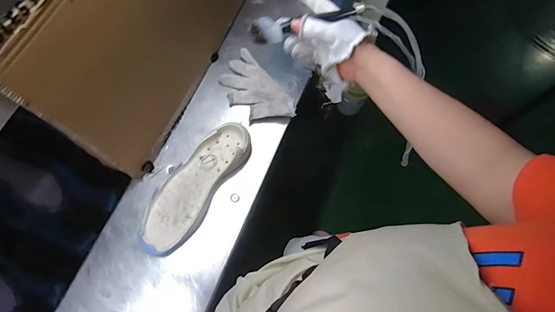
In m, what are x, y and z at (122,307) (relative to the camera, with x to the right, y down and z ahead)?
(-0.271, 0.264, 0.595)

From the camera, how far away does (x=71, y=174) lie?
0.689 meters

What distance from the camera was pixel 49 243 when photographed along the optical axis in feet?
2.188

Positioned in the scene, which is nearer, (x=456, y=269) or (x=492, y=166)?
(x=456, y=269)

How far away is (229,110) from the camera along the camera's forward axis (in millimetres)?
739

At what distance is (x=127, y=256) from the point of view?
0.622 m

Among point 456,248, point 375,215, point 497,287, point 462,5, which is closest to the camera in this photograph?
point 497,287

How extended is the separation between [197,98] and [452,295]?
636mm

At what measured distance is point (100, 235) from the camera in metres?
0.641

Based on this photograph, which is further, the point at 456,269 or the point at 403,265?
the point at 403,265

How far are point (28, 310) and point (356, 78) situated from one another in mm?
705

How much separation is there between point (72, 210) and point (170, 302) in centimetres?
28.4

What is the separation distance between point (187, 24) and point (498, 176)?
62.9cm

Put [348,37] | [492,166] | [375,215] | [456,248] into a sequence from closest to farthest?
1. [456,248]
2. [492,166]
3. [348,37]
4. [375,215]

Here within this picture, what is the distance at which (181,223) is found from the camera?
24.91 inches

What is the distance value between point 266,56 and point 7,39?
1.697 feet

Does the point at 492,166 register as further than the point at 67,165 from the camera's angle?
No

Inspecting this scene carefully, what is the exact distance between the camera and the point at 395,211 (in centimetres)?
150.4

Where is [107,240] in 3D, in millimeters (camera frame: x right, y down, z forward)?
(-316, 157, 633)

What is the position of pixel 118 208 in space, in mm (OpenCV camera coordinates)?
(-310, 103, 661)

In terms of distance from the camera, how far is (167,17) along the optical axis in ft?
2.240

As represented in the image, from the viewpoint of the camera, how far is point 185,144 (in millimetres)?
708

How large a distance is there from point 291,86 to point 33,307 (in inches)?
26.31
